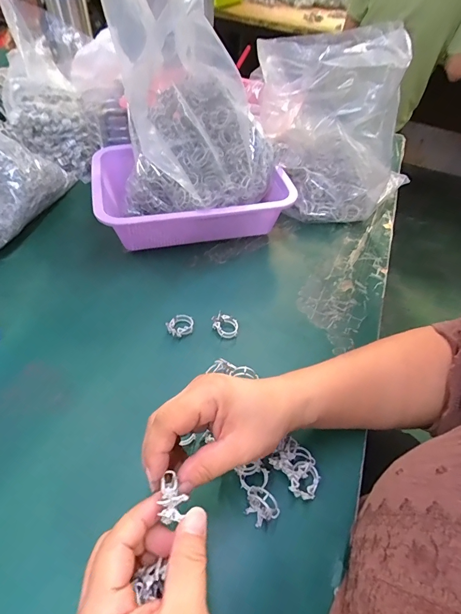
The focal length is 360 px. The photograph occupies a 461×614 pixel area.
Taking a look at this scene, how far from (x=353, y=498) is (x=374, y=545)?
85mm

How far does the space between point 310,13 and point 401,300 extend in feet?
3.570

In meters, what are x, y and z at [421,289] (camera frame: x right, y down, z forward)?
(0.815, -0.076, 1.537)

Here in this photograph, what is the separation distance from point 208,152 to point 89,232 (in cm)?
20.1

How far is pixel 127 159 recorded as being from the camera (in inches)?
21.14

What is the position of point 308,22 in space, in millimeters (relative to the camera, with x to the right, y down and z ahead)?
(261, -954, 1205)

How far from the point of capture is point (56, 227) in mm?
518

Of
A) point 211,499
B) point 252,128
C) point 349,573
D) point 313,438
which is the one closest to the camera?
point 349,573

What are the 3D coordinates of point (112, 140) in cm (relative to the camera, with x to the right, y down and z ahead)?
(-19.2, -27.1, 58.5)

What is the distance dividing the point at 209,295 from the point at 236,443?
0.747ft

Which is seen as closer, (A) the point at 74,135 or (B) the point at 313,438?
(B) the point at 313,438

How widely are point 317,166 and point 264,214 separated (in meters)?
0.150

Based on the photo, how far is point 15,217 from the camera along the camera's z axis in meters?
0.460

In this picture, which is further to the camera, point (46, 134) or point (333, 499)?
point (46, 134)

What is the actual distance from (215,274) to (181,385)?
15.8 cm

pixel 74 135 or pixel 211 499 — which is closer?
pixel 211 499

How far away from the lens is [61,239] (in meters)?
0.502

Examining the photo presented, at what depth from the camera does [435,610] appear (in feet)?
0.592

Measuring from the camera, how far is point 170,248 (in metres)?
0.503

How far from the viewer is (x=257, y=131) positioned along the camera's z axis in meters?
0.467

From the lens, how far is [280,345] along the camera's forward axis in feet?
1.362

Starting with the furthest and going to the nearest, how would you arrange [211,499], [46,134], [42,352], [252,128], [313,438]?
[46,134] > [252,128] > [42,352] > [313,438] > [211,499]

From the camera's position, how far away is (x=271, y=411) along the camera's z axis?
254 millimetres
